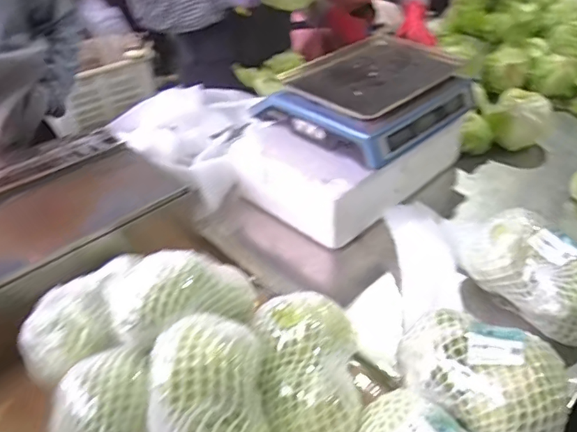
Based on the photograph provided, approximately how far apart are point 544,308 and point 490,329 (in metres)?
0.13

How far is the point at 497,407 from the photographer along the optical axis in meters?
0.52

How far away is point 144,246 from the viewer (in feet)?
3.05

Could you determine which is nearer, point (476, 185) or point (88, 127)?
point (476, 185)

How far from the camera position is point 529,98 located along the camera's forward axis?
3.561 feet

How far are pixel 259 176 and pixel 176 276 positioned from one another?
35.4 centimetres

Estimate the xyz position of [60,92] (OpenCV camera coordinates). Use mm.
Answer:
(-502, -275, 1142)

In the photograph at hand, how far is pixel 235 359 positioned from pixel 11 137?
2.635 ft

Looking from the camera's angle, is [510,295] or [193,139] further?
[193,139]

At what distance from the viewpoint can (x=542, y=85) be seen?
127.8cm

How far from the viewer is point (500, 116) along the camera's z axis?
1057mm

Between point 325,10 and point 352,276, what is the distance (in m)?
0.94

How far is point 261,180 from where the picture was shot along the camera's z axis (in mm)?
944

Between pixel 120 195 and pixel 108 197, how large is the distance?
0.02m

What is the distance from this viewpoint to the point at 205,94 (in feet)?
3.94

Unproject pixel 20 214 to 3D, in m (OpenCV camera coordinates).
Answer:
(-0.373, -0.002, 0.725)

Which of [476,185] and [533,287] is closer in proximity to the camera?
[533,287]

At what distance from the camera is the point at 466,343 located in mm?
573

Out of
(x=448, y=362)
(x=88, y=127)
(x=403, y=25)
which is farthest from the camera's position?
(x=88, y=127)

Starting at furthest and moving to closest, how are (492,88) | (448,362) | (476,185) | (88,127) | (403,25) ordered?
(88,127), (403,25), (492,88), (476,185), (448,362)

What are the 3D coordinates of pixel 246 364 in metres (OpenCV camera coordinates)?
(-0.045, 0.163, 0.547)

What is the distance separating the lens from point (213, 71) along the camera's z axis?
146.5cm

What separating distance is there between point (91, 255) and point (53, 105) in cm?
51.4
